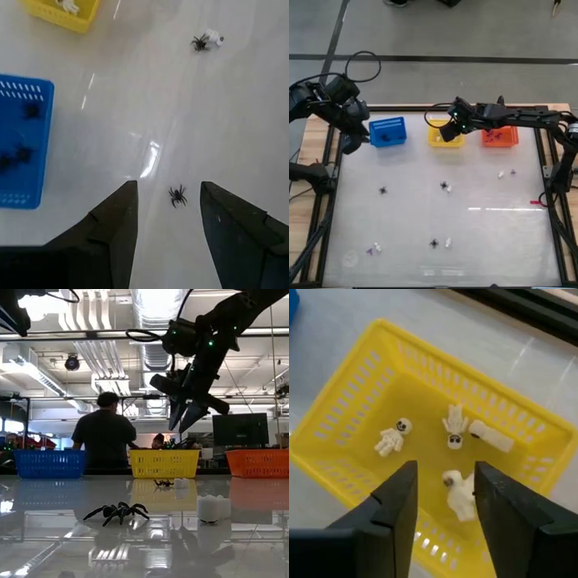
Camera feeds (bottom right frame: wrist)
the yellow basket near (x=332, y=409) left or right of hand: left
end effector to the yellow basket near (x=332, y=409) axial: 84 mm
